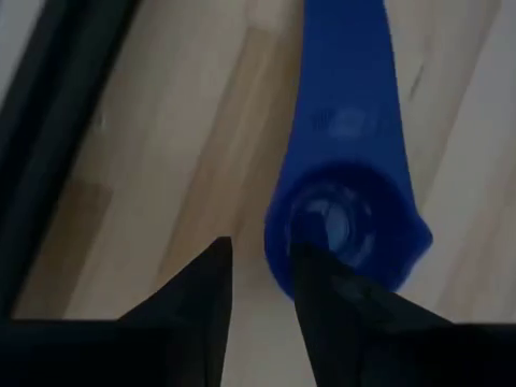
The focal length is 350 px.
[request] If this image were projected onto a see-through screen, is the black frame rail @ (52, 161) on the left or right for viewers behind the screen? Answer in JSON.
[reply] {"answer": "right"}
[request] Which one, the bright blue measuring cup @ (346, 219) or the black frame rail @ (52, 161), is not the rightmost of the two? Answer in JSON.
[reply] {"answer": "the black frame rail"}
